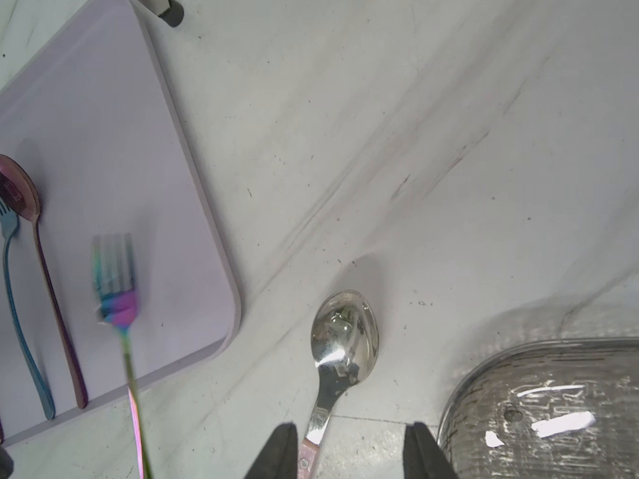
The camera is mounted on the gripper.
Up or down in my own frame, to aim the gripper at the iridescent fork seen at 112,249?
down
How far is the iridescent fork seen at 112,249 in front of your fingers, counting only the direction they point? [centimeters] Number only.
16.4
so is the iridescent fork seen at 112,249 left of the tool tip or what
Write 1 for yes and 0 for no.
1
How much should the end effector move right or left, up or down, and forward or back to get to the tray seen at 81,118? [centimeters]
left 22.5, up 6.5, forward 21.8
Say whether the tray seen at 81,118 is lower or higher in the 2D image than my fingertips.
higher
